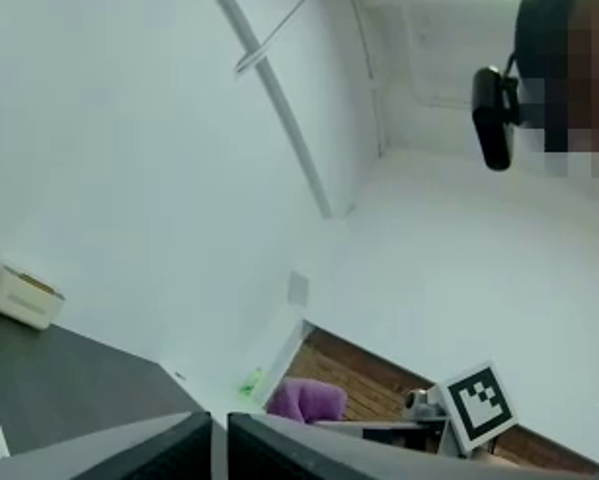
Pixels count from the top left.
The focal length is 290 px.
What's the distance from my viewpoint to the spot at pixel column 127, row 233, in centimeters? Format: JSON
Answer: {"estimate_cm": 92.4}
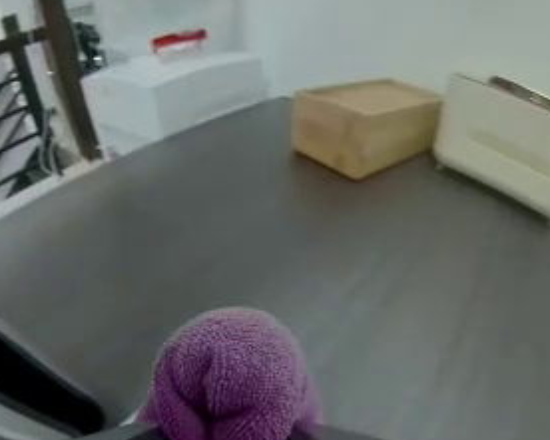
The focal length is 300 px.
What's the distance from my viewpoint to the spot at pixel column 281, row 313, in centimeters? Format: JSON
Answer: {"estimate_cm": 21.5}
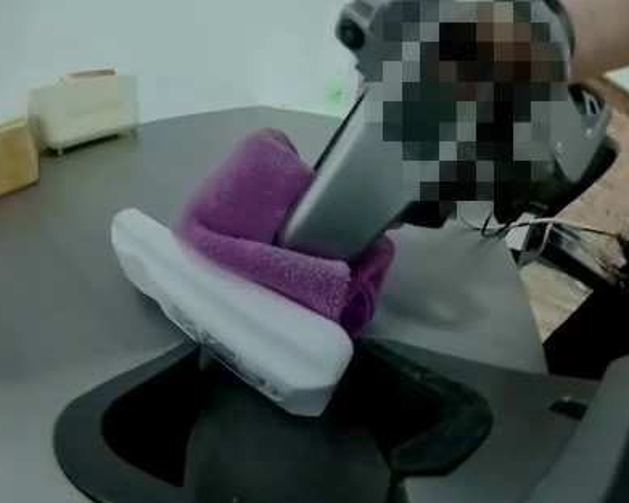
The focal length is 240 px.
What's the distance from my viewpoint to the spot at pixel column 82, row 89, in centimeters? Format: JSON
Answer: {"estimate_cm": 25.0}
